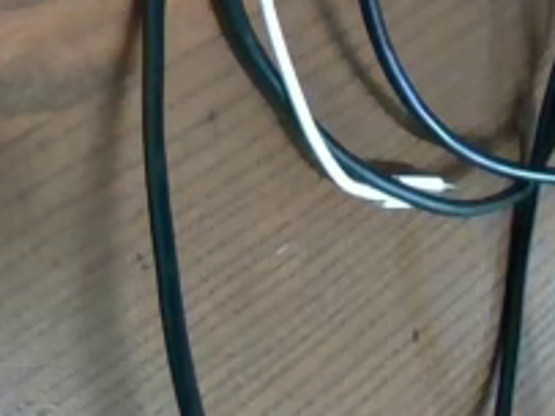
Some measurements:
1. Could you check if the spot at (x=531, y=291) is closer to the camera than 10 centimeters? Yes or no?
No
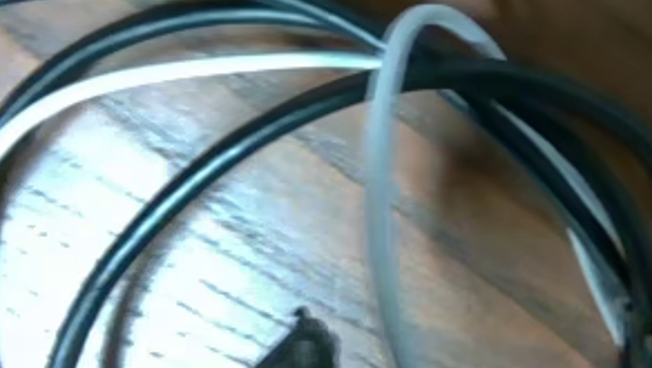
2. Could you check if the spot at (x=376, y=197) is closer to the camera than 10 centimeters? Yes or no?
No
